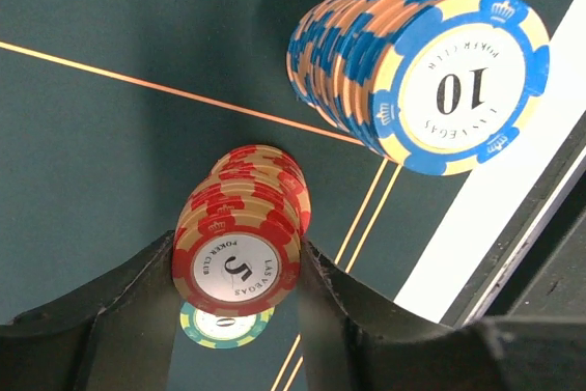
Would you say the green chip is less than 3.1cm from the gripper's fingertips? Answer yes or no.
No

